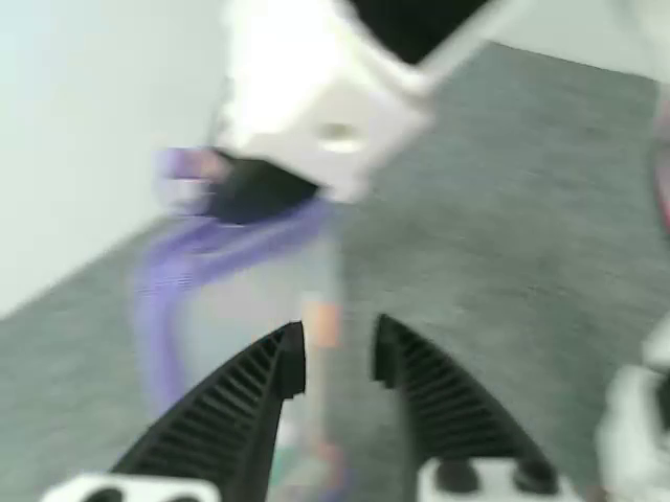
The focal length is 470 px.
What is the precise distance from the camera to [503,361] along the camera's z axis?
364mm

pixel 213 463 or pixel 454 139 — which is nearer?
pixel 213 463

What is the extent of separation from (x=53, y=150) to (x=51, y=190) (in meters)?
0.059

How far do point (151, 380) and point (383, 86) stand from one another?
324 mm

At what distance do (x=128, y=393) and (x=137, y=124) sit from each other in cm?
30.1

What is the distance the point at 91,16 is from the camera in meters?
0.453

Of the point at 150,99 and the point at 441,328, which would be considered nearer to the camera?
the point at 441,328

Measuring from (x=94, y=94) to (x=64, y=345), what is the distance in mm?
268

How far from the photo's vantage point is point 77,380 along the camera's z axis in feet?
1.195

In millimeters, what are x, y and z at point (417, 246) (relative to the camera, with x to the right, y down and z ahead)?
(82, 0, 425)

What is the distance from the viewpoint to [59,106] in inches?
19.11

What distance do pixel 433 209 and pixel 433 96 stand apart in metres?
0.165

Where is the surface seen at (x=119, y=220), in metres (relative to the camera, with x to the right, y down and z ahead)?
(-0.193, -0.024, 0.450)

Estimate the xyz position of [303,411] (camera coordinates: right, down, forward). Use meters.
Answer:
(-0.016, 0.120, 0.345)

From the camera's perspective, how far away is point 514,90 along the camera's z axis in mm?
545

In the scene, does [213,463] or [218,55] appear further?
[218,55]

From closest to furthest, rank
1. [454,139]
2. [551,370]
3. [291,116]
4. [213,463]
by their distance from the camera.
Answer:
1. [213,463]
2. [291,116]
3. [551,370]
4. [454,139]

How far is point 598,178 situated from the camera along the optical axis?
18.33 inches

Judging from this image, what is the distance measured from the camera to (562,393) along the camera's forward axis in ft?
1.146

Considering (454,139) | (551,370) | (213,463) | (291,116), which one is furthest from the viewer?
(454,139)

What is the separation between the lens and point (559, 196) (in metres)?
0.454

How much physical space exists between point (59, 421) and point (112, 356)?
0.057 meters

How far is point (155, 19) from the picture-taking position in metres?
0.489
